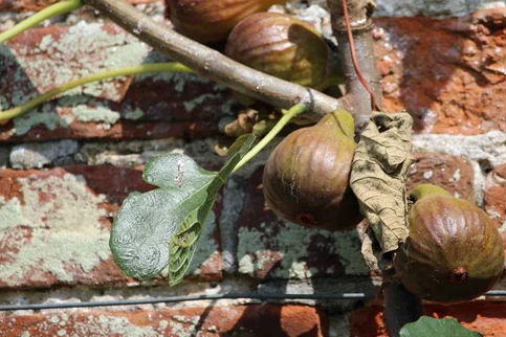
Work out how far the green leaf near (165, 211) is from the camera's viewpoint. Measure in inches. Around 19.9 inches.
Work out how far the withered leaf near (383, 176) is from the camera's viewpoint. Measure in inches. Around 20.2 inches.
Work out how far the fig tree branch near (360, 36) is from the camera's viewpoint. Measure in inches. Around 22.3 inches.
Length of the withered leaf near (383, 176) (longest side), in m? Around 0.059 meters.
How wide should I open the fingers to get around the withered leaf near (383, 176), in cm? Around 2.3 centimeters.
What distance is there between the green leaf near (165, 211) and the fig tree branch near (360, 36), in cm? Around 13.0 centimeters.
